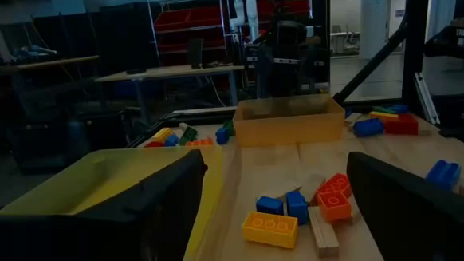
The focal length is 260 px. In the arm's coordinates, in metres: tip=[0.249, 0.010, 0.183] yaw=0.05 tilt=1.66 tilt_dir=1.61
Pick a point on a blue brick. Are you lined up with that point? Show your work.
Blue brick: at (269, 205)
Where the gripper would land if lowered straight down: below the image
Gap right in the image: about -0.007 m
Gap up in the image: about 0.202 m
Image right, in the arm's axes = (cos(yaw), sin(yaw)) = (cos(0.05), sin(0.05)) = (0.999, 0.050)
Image up, in the arm's axes = (-sin(yaw), cos(yaw)) = (-0.050, 0.999)
Move = gap right * image right + gap up * image up = -0.007 * (0.999, 0.050) + 0.202 * (-0.050, 0.999) = (-0.017, 0.201) m
Target = tip + move = (0.249, 0.010) + (-0.017, 0.201) = (0.232, 0.211) m
Distance to move = sqrt((-0.017)^2 + 0.201^2) = 0.202 m
Lined up (within 0.02 m)? 0.202 >= 0.02, so no
